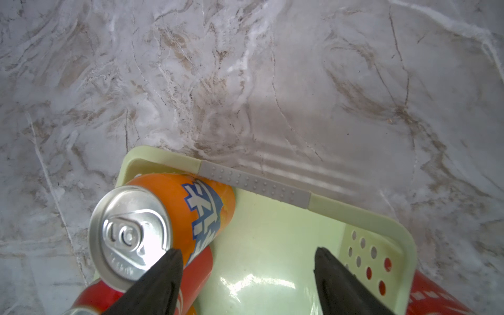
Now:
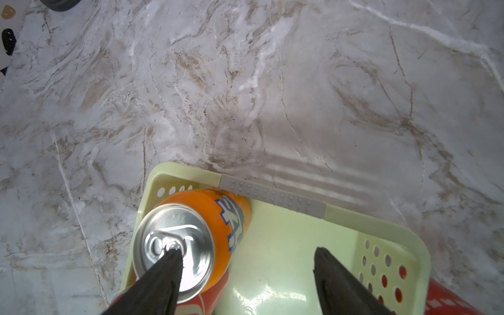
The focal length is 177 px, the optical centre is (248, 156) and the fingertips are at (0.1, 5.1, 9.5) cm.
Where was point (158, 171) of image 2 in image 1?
[133, 156]
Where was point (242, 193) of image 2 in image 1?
[223, 181]
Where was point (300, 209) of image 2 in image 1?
[284, 198]
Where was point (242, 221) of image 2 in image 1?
[218, 208]
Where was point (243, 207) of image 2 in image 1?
[225, 196]
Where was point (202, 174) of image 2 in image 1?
[179, 160]
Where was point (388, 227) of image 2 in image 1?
[376, 218]
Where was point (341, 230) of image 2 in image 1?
[327, 221]
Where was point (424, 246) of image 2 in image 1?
[411, 238]
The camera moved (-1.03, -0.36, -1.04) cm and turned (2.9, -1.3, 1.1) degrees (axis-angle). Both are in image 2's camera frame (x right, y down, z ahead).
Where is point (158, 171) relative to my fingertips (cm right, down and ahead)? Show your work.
In image 1: (133, 156)
Lens distortion: small
Without the rotation = (133, 156) rotated by (-2.9, 1.3, -1.1) degrees = (139, 167)
Disparity in x = 139 - 158 = -19 px
Pixels from centre = 139 - 248 = -109 px
Depth = (focal length * move right - pixels from centre * move ahead) / disparity = (177 * (-1.03) - (-109) * (-1.04)) / (-19) = (-182.31 - 113.36) / (-19) = -295.67 / (-19) = 15.6 cm
Right of the camera = (x - centre x) * depth / focal length = (158 - 248) * 15.6 / 177 = -7.9 cm
Down from the camera = (y - centre y) * depth / focal length = (171 - 156) * 15.6 / 177 = 1.3 cm
Offset = (right, down, depth) - fingertips = (-7.9, 1.3, 15.6) - (0.1, 5.1, 9.5) = (-8.0, -3.8, 6.1) cm
Between the fingers? no
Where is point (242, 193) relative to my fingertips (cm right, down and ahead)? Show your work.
In image 1: (223, 181)
Lens distortion: small
Without the rotation = (223, 181) rotated by (-2.9, 1.3, -1.1) degrees = (227, 191)
Disparity in x = 227 - 242 = -15 px
Pixels from centre = 227 - 248 = -21 px
Depth = (focal length * move right - pixels from centre * move ahead) / disparity = (177 * (-1.03) - (-21) * (-1.04)) / (-15) = (-182.31 - 21.84) / (-15) = -204.15 / (-15) = 13.6 cm
Right of the camera ≈ -0.4 cm
Down from the camera ≈ 2.6 cm
Offset = (right, down, depth) - fingertips = (-0.4, 2.6, 13.6) - (0.1, 5.1, 9.5) = (-0.5, -2.5, 4.1) cm
Between the fingers? no
